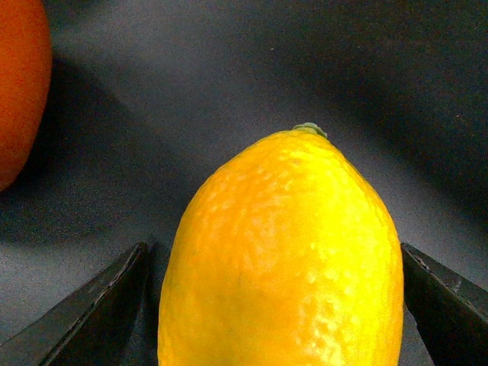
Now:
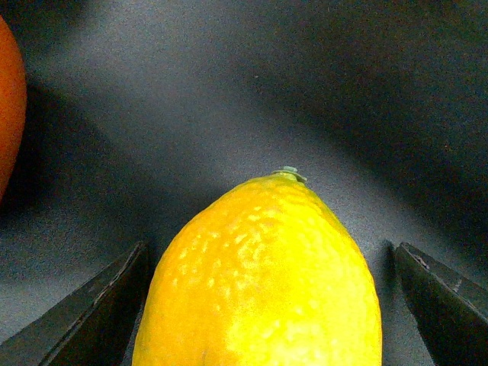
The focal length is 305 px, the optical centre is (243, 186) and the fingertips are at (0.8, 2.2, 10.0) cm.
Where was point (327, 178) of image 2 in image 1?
[345, 149]
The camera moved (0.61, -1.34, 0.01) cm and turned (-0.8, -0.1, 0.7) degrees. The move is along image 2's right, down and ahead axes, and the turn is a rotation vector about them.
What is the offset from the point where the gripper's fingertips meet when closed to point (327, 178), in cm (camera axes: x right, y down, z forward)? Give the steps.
In image 1: (345, 149)
Lens distortion: small
With the camera's turn undone = (345, 149) rotated by (0.8, 0.1, -0.7) degrees = (345, 143)
Disparity in y = 143 − 178 = -35 px
Pixels from centre = 143 − 186 = -43 px
Depth = (focal length × move down − pixels from centre × move ahead) / disparity = (305 × (-1.34) − (-43) × 0.01) / (-35) = (-408.7 − (-0.43)) / (-35) = -408.27 / (-35) = 11.7 cm
Right of the camera = (x − centre x) × depth / focal length = (327 − 243) × 11.7 / 305 = 3.2 cm
Down from the camera = (y − centre y) × depth / focal length = (178 − 186) × 11.7 / 305 = -0.3 cm
From the fingertips = (right, down, depth) − fingertips = (3.2, -0.3, 11.7) − (0.8, 2.2, 10.0) = (2.4, -2.5, 1.7) cm
Between the fingers? no
